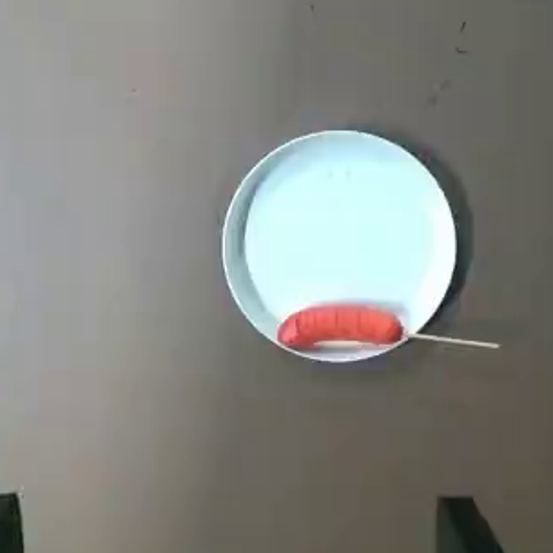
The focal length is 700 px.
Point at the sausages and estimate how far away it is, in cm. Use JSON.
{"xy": [343, 325], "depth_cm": 55.1}
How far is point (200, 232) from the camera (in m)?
0.577
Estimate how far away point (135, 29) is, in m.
0.557
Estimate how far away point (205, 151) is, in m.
0.567
